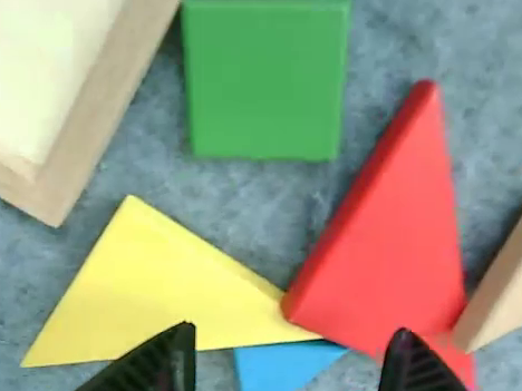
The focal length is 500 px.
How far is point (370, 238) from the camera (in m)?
0.125
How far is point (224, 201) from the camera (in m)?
0.133
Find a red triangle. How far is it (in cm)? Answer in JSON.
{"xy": [383, 271], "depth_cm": 13.0}
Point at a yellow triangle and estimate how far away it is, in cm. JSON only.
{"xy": [150, 276], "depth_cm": 13.5}
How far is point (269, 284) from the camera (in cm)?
14.1
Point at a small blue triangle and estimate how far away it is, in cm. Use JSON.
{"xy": [273, 371], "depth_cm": 14.8}
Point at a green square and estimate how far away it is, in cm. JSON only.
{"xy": [266, 59], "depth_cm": 10.9}
